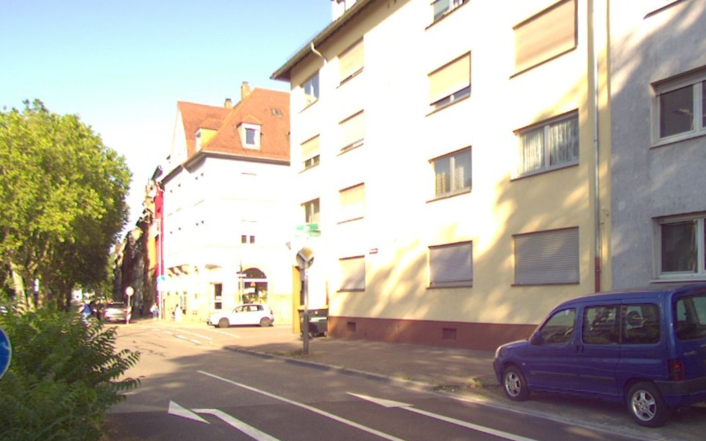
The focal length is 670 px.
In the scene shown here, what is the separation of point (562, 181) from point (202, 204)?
35.9 meters

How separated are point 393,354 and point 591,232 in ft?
23.5

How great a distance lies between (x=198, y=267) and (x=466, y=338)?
108ft

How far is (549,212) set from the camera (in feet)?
54.2

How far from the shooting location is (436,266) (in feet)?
69.5

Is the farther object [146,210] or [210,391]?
[146,210]

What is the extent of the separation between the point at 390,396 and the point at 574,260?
6714mm

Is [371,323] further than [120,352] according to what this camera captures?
Yes

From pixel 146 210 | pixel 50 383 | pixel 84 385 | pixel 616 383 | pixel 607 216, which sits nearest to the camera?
pixel 50 383

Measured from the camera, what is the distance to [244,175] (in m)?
48.9

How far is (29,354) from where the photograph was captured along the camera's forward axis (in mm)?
7204

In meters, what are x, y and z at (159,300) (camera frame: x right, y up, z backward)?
(-16.99, -6.97, -59.85)

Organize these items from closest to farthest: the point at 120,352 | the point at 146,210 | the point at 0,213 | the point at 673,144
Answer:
the point at 120,352, the point at 673,144, the point at 0,213, the point at 146,210

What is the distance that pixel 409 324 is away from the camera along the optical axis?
2228 cm

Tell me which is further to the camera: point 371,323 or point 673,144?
point 371,323

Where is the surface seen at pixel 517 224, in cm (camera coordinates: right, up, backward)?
(438, -10, -1758)

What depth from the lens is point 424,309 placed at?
2145cm

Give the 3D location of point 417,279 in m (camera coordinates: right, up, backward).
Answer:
(2.15, -1.90, -22.00)

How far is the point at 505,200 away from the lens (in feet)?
59.5

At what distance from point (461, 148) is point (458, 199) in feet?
4.87

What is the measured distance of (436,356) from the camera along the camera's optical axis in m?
18.4

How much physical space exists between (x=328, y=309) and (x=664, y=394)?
67.9 ft

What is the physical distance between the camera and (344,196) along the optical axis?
27.5 metres
